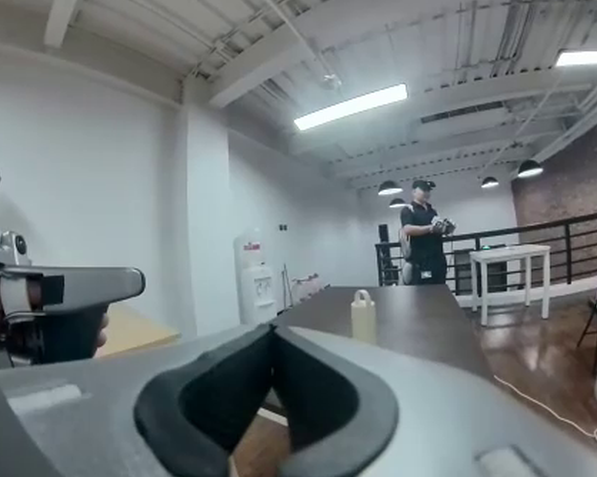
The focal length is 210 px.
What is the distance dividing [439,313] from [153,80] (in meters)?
2.691

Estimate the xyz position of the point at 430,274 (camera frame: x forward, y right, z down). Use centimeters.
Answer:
(184.2, 120.6, 34.3)

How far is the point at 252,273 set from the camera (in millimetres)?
2185

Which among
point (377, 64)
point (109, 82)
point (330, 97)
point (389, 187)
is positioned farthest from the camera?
point (389, 187)

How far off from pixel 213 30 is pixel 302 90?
4.151ft

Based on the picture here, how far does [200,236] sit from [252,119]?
188.9 centimetres

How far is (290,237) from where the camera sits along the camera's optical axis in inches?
130.58

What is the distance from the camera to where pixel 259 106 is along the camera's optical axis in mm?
2467

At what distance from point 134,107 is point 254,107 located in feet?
5.018

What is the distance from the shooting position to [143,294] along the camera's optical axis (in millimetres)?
1465

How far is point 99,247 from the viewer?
119.2 cm

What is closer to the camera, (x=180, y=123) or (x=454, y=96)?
(x=180, y=123)

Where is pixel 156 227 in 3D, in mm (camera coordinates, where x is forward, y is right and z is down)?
(1596, -1206, -76)

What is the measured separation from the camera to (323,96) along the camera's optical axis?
241.9cm

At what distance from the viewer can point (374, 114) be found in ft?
8.962

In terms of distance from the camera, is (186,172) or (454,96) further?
(454,96)

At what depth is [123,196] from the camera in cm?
135.5

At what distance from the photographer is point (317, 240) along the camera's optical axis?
4.089 meters

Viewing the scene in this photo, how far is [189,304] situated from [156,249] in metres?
0.551

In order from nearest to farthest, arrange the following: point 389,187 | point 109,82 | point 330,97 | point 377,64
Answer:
point 109,82, point 377,64, point 330,97, point 389,187

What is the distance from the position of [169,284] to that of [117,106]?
1643 millimetres

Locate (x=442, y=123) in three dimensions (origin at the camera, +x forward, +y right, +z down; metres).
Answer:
(2.660, 2.165, -1.635)
